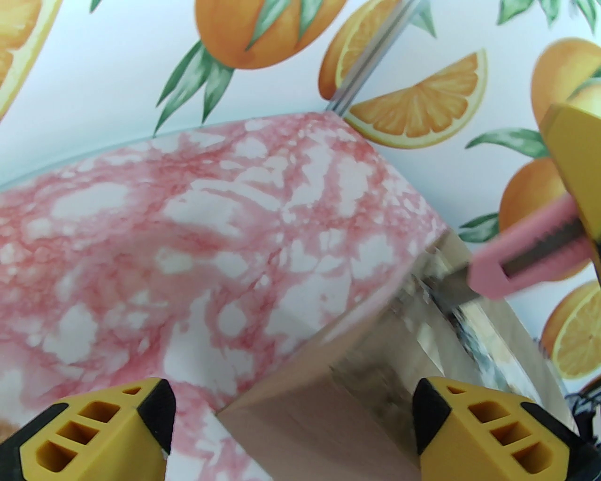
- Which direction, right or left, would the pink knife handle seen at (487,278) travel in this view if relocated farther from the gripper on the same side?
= right
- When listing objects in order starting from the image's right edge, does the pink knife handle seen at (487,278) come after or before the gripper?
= before
